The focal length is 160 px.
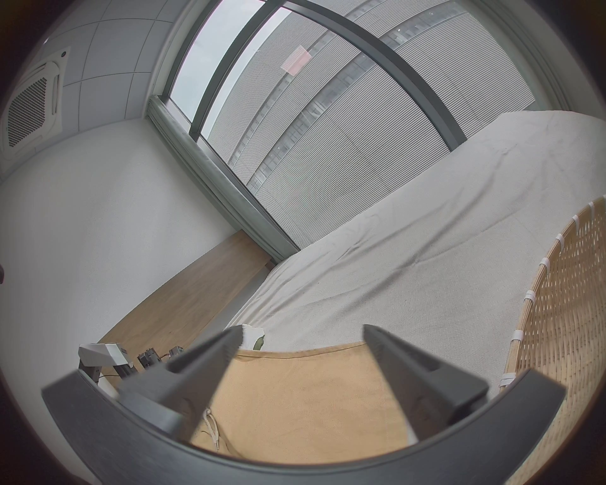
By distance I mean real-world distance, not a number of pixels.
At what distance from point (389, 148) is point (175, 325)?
164.8cm

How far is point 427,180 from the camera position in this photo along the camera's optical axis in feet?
1.78

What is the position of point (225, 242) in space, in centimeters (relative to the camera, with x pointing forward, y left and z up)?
(128.6, 64.0, 0.5)

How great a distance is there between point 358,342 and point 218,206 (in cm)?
156.6

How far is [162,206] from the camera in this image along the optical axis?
1.10m

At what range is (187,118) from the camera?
1276 millimetres

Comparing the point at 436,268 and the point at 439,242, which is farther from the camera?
the point at 439,242

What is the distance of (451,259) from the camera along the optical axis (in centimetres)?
22.0

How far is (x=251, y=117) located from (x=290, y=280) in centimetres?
121.3

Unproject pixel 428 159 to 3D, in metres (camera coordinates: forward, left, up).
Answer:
(0.733, -0.728, 0.483)

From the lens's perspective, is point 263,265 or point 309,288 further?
point 263,265

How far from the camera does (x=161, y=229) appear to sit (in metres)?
1.02

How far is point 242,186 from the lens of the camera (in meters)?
1.38

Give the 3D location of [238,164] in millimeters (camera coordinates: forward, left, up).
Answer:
(1298, 566, 695)

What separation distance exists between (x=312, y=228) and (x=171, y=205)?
1.22m

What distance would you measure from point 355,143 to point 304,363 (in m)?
1.07

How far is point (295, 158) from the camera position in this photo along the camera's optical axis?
107.4 cm

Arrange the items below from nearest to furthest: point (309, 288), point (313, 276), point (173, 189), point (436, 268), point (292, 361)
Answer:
point (436, 268)
point (292, 361)
point (309, 288)
point (313, 276)
point (173, 189)

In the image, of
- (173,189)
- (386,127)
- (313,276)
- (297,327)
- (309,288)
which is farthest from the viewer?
(173,189)

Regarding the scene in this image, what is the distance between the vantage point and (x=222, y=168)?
51.83 inches

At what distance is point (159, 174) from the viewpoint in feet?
3.83

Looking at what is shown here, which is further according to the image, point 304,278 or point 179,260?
point 179,260

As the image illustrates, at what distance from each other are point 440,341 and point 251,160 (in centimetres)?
146.5
